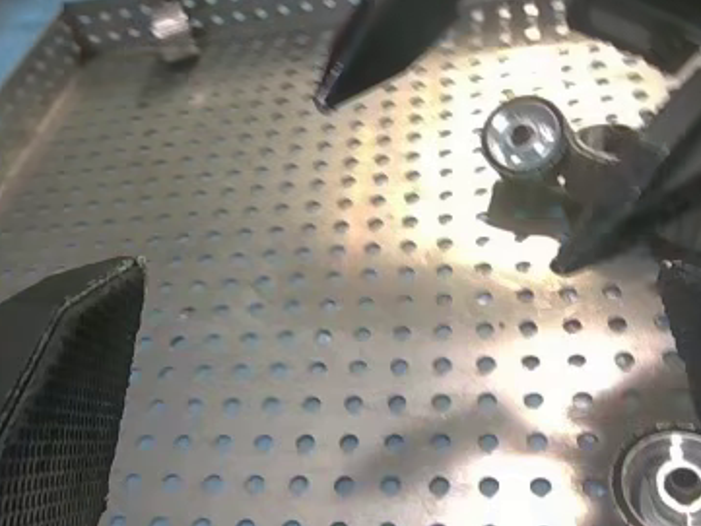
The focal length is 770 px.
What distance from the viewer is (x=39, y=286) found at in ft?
0.276

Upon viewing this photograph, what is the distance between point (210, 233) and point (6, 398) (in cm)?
27.4

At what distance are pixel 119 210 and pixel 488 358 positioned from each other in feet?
0.635

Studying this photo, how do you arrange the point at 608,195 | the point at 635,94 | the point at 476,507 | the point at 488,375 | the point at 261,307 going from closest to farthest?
the point at 608,195, the point at 476,507, the point at 488,375, the point at 261,307, the point at 635,94

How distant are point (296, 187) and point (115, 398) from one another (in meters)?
0.263

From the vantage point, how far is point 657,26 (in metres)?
0.206

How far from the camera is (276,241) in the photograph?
1.061 feet

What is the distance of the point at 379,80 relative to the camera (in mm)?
233

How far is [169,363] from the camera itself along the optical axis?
286 mm

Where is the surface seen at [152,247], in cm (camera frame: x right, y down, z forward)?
(-8.8, -0.7, 33.7)

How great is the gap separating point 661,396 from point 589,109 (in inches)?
6.01

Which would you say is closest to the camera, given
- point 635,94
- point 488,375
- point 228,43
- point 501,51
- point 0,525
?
point 0,525

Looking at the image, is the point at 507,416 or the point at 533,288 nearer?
the point at 507,416

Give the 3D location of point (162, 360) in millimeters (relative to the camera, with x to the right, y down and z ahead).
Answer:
(-71, 36, 288)

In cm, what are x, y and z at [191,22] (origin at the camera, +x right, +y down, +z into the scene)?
(-9.9, -15.0, 46.4)

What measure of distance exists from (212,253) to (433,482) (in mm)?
143

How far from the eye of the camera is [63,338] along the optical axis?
0.247 ft

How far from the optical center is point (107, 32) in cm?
47.4

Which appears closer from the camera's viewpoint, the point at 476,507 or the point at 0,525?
the point at 0,525

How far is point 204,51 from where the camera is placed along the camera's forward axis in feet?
1.508

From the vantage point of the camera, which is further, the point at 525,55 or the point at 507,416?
the point at 525,55

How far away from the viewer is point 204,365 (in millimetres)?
282

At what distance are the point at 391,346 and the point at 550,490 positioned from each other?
0.073m
